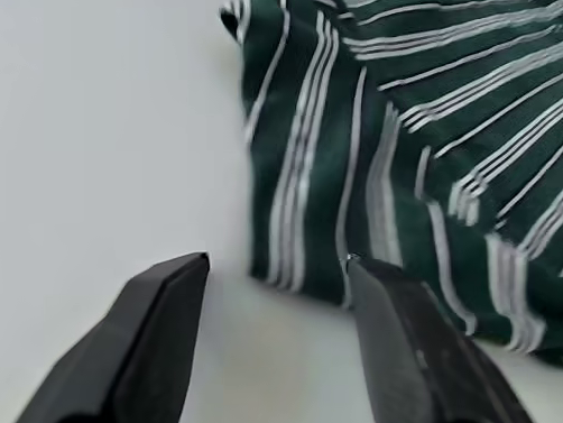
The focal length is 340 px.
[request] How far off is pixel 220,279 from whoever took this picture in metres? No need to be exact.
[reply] 0.10 m
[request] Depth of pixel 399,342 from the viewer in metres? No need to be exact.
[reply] 0.06 m
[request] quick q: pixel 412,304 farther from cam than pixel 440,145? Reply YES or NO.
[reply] NO
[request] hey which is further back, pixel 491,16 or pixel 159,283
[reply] Pixel 491,16
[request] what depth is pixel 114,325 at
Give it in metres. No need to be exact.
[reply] 0.06 m
